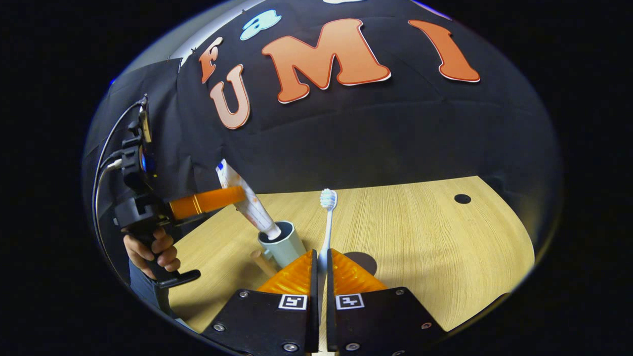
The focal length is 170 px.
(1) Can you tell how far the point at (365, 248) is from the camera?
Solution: 0.325 m
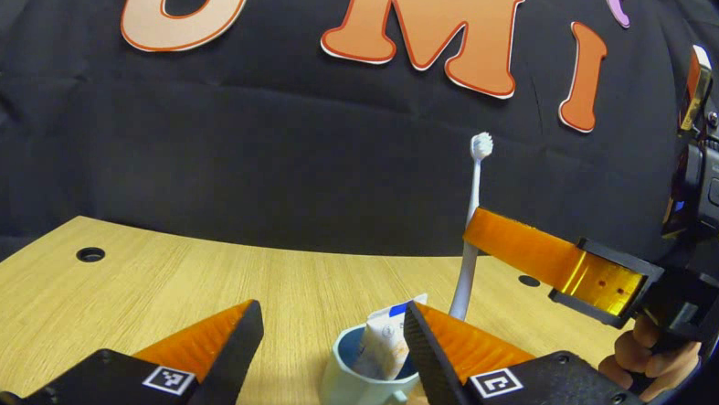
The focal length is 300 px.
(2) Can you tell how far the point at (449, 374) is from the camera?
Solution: 0.085 m
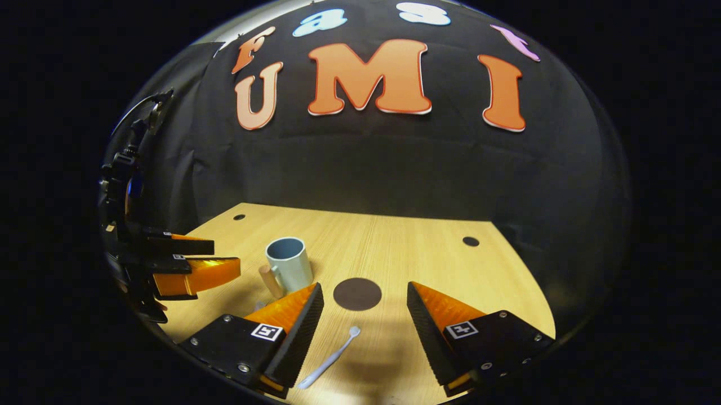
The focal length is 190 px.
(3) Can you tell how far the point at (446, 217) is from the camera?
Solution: 0.568 m
